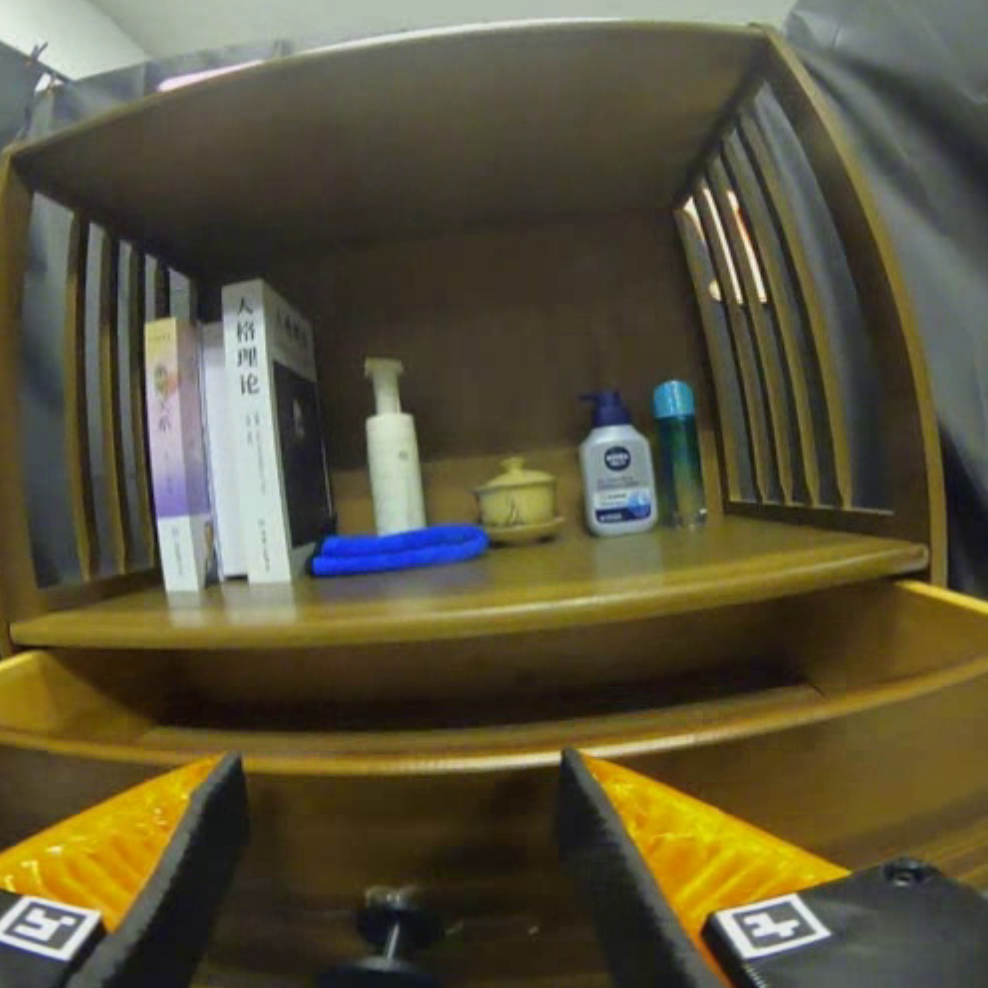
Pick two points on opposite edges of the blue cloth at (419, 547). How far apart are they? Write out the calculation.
True size ≈ 13.5 cm
Edges: (313, 557), (487, 541)
Apparent size = √((487 − 313)² + (557 − 541)²) = 175 px
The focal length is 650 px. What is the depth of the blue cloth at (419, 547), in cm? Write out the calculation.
Distance from the camera = focal length × true size / apparent size = 650 × 13.5 / 175 = 50.1 cm
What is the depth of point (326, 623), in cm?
31.8
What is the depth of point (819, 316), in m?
0.36
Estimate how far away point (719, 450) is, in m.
0.60
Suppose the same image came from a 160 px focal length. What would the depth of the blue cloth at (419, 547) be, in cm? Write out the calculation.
Distance from the camera = focal length × true size / apparent size = 160 × 13.5 / 175 = 12.3 cm
